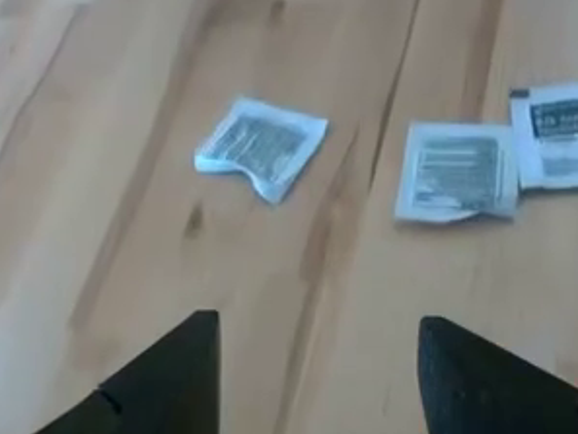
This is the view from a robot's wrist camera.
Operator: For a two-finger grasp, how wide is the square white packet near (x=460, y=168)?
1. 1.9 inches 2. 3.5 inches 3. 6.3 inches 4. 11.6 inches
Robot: 1.
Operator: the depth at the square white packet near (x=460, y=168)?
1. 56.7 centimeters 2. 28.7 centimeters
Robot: 2.
